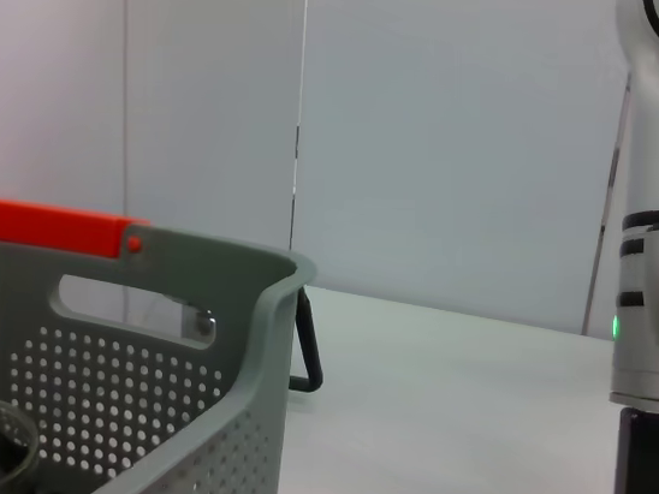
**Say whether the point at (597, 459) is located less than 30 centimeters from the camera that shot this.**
No

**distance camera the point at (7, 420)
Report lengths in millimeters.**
That's 386 millimeters.

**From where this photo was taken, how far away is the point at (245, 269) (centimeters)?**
37.8 centimeters from the camera.

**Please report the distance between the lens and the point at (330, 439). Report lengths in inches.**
The point at (330, 439) sits about 22.7 inches away.

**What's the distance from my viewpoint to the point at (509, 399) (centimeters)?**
Roughly 67.7 centimeters.

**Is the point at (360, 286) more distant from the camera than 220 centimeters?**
No

